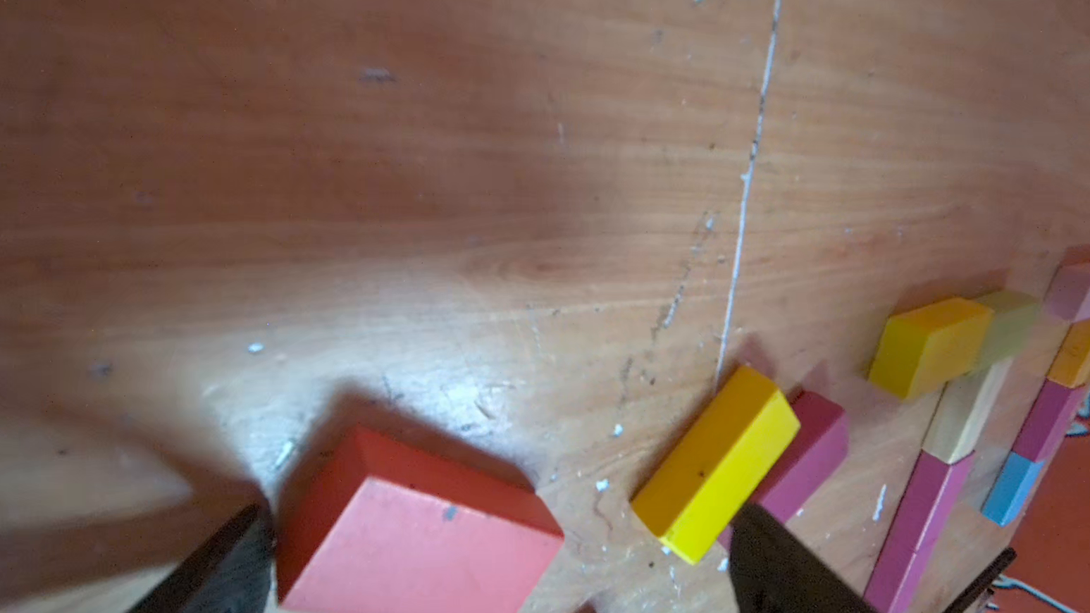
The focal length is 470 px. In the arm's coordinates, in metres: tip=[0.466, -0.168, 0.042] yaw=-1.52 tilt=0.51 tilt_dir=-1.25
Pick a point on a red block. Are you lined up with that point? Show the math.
Red block: at (414, 540)
Going straight down, the gripper lands at: (482, 500)
Offset right in the image ≈ -0.015 m
Offset up in the image ≈ -0.001 m
Image right, in the arm's axes = (cos(yaw), sin(yaw)) = (cos(-1.52), sin(-1.52)) = (0.051, -0.999)
Image up, in the arm's axes = (-sin(yaw), cos(yaw)) = (0.999, 0.051)
Move = offset right × image right + offset up × image up = -0.015 × (0.051, -0.999) + (-0.001) × (0.999, 0.051) = (-0.002, 0.015) m
Target = tip + move = (0.466, -0.168) + (-0.002, 0.015) = (0.464, -0.153) m
Length of the move = √((-0.002)² + 0.015²) = 0.015 m
Lined up (within 0.02 m)? 0.015 < 0.02, so yes
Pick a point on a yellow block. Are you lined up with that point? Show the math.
Yellow block: at (686, 505)
Going straight down, the gripper lands at: (482, 500)
Offset right in the image ≈ 0.066 m
Offset up in the image ≈ -0.031 m
Image right, in the arm's axes = (cos(yaw), sin(yaw)) = (cos(-1.52), sin(-1.52)) = (0.051, -0.999)
Image up, in the arm's axes = (-sin(yaw), cos(yaw)) = (0.999, 0.051)
Move = offset right × image right + offset up × image up = 0.066 × (0.051, -0.999) + (-0.031) × (0.999, 0.051) = (-0.028, -0.068) m
Target = tip + move = (0.466, -0.168) + (-0.028, -0.068) = (0.438, -0.236) m
Length of the move = √((-0.028)² + (-0.068)²) = 0.074 m
Lined up (within 0.02 m)? 0.074 ≥ 0.02, so no
